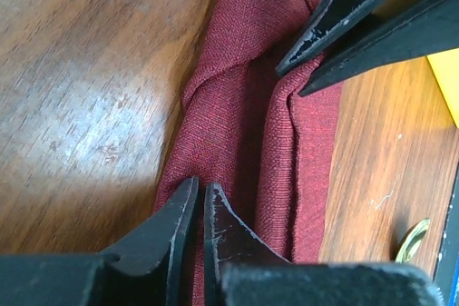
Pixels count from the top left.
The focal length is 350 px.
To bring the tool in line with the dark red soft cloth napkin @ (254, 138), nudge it right.
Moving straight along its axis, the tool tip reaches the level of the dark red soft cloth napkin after 2.1 cm.
